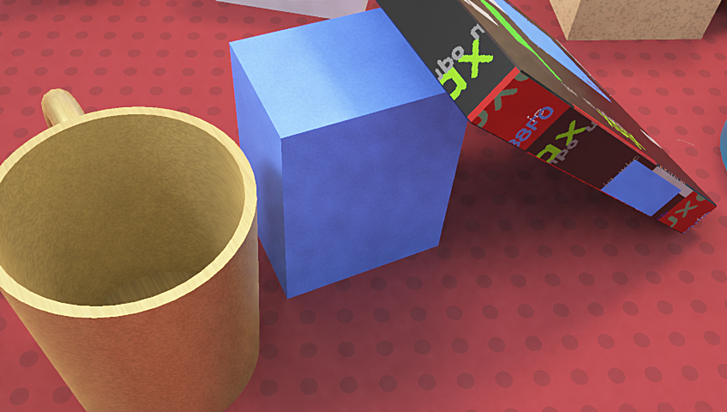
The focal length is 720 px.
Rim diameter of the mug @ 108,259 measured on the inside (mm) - 64 mm
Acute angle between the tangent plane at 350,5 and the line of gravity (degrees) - 0°
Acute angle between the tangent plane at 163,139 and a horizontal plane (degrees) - 88°
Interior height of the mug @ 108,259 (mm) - 76 mm
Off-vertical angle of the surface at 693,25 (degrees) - 0°
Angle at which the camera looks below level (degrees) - 50°
